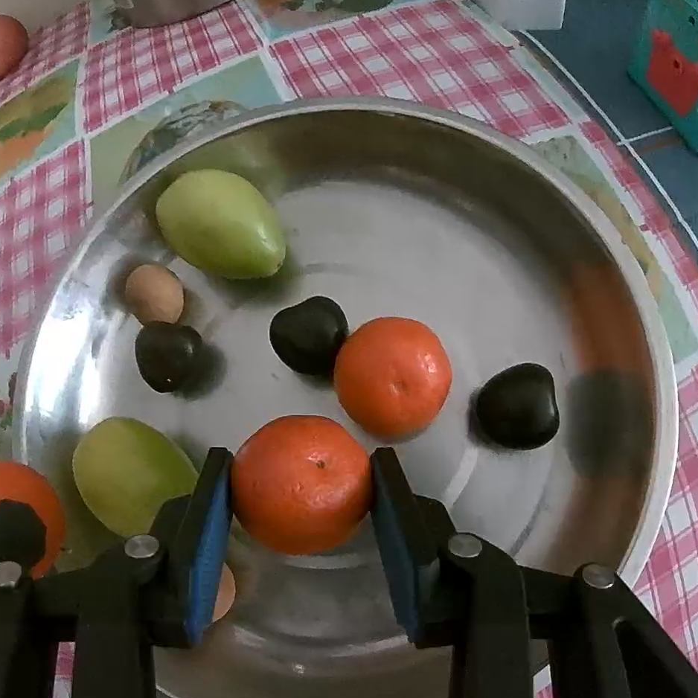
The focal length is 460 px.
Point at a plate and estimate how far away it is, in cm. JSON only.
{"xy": [447, 190], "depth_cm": 16.0}
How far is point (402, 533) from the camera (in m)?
0.082
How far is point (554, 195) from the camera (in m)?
0.130
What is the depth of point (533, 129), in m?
0.171
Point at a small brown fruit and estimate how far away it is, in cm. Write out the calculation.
Location: (155, 292)
Edge pixels: (153, 262), (154, 321)
Size in the image = √((154 - 153)² + (321 - 262)²) = 59 px
Physical size ≈ 2.3 cm
Depth = focal length × physical size / size in the image = 460 × 2.3 / 59 = 17.9 cm
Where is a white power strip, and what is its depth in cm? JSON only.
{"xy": [532, 3], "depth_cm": 17.5}
